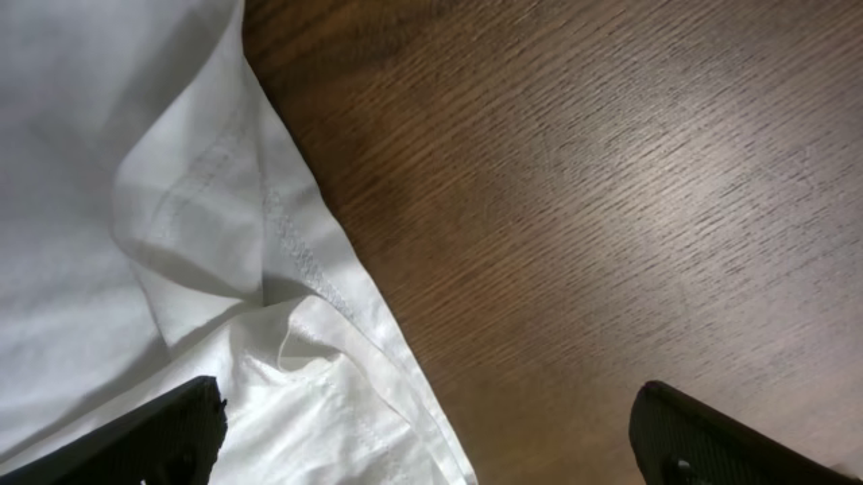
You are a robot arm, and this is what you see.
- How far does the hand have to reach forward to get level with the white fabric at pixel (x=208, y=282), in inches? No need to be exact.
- Approx. 2 in.
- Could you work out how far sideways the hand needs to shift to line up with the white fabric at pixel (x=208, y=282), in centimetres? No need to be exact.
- 7 cm to the left.
